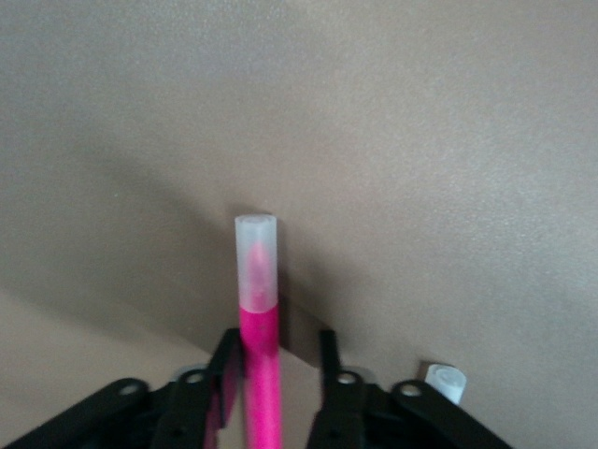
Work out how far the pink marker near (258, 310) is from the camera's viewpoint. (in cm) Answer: Somewhere near 14.1 centimeters.
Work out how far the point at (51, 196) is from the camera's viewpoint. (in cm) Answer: Somewhere near 14.3 centimeters.
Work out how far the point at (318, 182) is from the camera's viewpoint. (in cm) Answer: Somewhere near 13.5 centimeters.
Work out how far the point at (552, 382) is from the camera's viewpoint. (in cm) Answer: Somewhere near 15.4 centimeters.
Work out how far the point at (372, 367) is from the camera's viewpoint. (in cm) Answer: Somewhere near 15.7 centimeters.
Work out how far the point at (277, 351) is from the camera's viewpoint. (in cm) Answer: Somewhere near 15.4 centimeters.
